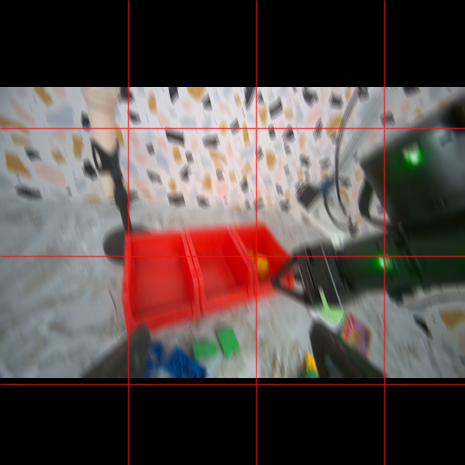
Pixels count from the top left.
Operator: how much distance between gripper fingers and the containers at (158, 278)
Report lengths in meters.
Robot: It's 0.322 m.
